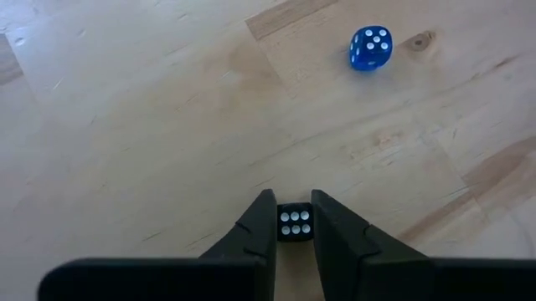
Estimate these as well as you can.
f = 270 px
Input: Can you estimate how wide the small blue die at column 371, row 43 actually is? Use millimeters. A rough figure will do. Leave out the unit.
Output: 17
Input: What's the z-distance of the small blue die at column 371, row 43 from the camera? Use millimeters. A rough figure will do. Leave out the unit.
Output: 110
